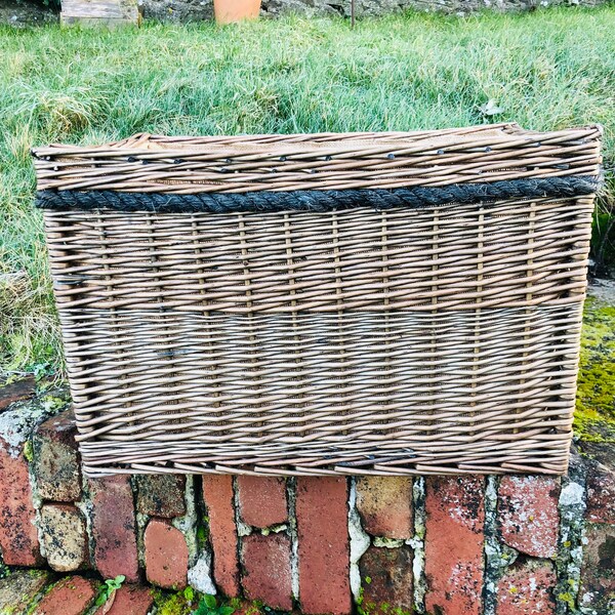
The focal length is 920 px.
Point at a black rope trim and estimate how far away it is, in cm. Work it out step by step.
Position in the image: (319, 196)
Opposite edges: (36, 204), (598, 188)
Apparent size = √((598 − 36)² + (204 − 188)²) = 562 px
Physical size ≈ 70.4 cm
Depth = focal length × physical size ÷ apparent size = 920 × 70.4 ÷ 562 = 115.2 cm
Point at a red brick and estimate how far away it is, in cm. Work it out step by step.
Position in the image: (222, 532)
Opposite edges: (216, 476), (231, 597)
Apparent size = √((231 − 216)² + (597 − 476)²) = 122 px
Physical size ≈ 18.9 cm
Depth = focal length × physical size ÷ apparent size = 920 × 18.9 ÷ 122 = 142.5 cm
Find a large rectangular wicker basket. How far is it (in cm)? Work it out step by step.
Position in the image: (321, 300)
Opposite edges: (58, 300), (583, 296)
Apparent size = √((583 − 58)² + (300 − 296)²) = 525 px
Physical size ≈ 68.6 cm
Depth = focal length × physical size ÷ apparent size = 920 × 68.6 ÷ 525 = 120.2 cm
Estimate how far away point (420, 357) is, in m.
1.215
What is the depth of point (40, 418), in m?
1.486
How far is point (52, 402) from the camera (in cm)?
153.5
